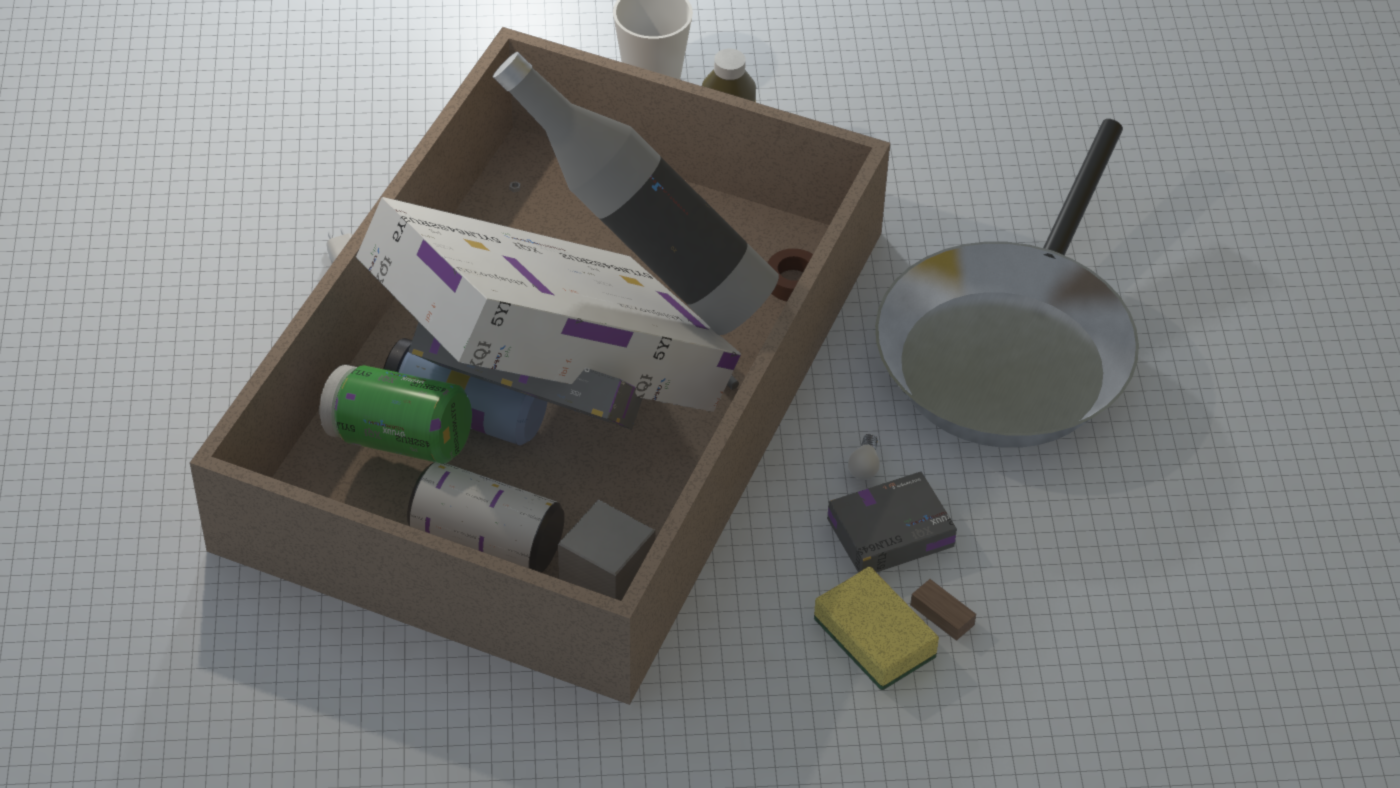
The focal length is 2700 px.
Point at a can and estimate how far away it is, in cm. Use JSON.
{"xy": [486, 515], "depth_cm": 228.8}
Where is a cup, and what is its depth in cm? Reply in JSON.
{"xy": [653, 33], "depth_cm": 273.5}
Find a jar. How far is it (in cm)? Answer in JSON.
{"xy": [396, 412], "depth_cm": 230.2}
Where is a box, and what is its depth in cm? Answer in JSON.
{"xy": [544, 305], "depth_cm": 224.3}
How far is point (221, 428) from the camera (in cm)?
227.3
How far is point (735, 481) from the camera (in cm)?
235.0
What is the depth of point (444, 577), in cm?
221.6
